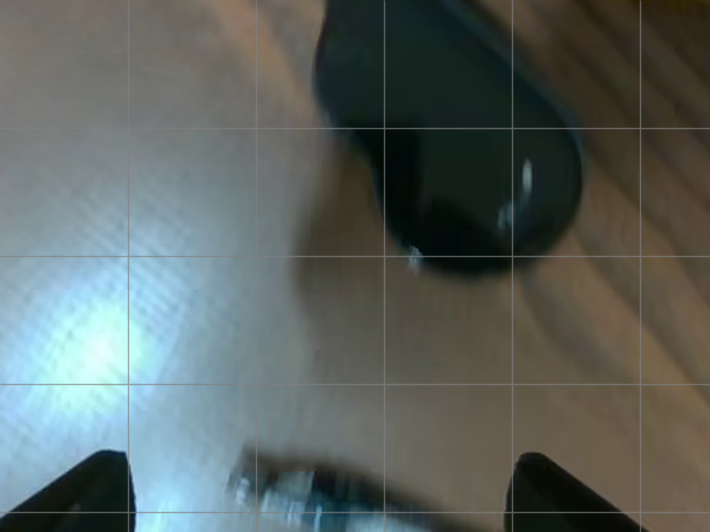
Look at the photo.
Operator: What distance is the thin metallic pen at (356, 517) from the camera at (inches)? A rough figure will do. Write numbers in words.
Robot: Seven inches.
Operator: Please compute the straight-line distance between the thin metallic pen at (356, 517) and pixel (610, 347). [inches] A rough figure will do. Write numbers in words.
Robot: Three inches.
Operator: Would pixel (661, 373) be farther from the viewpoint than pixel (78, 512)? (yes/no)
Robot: Yes.
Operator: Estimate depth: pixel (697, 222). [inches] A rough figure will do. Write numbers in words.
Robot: Six inches.
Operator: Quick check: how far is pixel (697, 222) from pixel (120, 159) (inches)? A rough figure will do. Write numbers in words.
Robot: Six inches.
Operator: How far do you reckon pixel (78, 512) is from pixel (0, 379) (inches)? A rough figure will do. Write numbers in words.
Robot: Four inches.
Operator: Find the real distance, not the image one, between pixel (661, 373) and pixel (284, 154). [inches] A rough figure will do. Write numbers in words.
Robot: Four inches.
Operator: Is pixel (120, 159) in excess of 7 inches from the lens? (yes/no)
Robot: No.
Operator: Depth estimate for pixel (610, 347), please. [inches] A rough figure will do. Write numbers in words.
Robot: Six inches.
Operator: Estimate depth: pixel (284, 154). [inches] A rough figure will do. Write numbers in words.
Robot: Six inches.
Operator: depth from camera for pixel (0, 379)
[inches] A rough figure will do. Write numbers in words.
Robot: Six inches.
